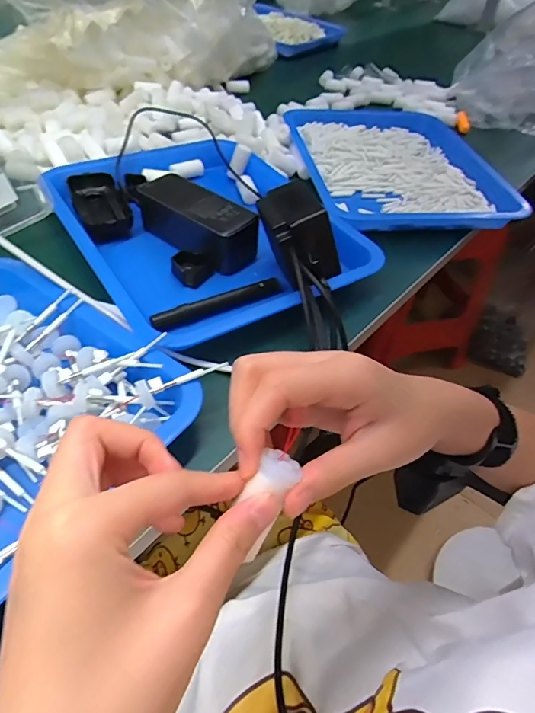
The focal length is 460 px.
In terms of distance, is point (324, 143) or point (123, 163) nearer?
point (123, 163)

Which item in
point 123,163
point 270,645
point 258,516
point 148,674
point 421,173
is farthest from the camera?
point 421,173

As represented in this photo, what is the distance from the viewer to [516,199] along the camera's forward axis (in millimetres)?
573

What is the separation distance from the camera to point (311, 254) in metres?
0.409

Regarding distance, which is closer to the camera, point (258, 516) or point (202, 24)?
point (258, 516)

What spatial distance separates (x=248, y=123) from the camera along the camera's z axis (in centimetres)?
66.8

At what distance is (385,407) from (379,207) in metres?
0.429

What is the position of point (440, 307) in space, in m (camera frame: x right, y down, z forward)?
(0.558, -0.159, 1.470)

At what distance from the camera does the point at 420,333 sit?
133.1cm

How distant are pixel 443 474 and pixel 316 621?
169mm

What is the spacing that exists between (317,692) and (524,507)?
213 mm

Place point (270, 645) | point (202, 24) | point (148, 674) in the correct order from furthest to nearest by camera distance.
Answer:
point (202, 24) > point (270, 645) > point (148, 674)

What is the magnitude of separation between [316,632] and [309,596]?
1.25 inches

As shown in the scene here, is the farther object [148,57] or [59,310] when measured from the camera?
[148,57]

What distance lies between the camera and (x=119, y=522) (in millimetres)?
153

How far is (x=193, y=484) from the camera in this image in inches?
7.09

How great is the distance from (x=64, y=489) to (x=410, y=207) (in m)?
0.542

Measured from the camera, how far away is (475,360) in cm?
151.4

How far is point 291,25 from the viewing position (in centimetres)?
101.7

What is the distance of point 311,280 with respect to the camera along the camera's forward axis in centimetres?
39.2

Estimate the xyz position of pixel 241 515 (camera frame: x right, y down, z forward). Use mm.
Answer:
(-11, 64, 182)

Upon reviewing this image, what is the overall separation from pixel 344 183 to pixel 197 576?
0.558 meters

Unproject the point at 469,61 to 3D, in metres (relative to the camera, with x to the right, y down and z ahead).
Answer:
(0.379, -0.554, 0.853)
